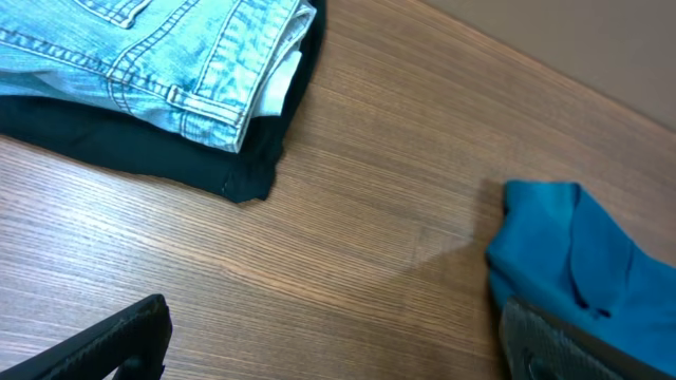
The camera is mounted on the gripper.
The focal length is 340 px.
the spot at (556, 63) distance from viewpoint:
45.7 centimeters
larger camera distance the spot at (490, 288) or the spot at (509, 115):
The spot at (509, 115)
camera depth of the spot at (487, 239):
35.8 centimeters
